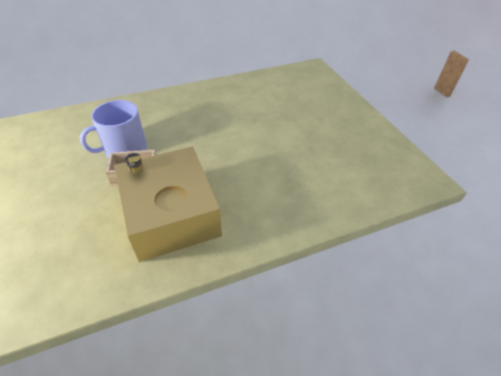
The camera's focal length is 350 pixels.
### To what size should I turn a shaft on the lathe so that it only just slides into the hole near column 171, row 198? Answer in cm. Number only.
5.5

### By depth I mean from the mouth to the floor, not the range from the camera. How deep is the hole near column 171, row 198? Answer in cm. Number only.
0.8

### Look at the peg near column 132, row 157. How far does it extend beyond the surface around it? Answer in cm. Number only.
2.3

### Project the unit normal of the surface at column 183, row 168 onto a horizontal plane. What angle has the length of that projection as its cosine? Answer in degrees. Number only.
90

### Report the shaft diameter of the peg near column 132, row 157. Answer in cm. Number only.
2.6

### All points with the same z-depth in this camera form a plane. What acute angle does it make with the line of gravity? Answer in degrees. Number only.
48

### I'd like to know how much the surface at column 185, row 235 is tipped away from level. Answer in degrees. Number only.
90

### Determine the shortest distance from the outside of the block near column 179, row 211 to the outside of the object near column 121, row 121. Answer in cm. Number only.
9.0

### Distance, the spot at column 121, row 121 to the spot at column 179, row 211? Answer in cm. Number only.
32.9

